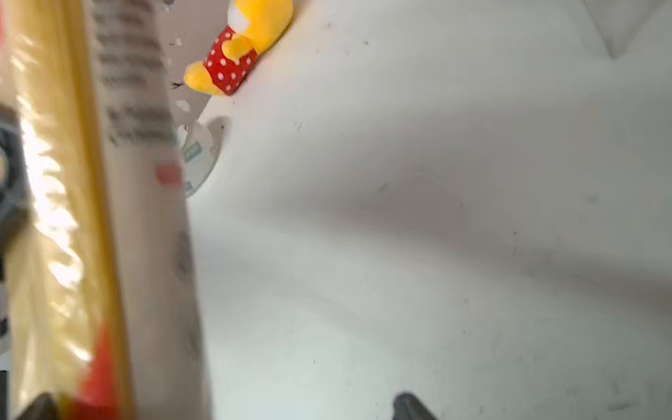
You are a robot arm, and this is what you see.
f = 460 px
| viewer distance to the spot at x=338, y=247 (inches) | 15 |
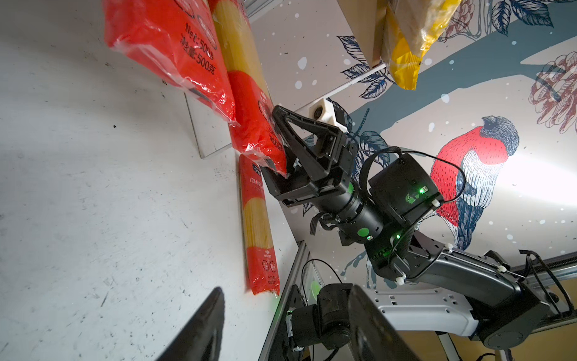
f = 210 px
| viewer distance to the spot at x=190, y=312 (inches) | 10 |
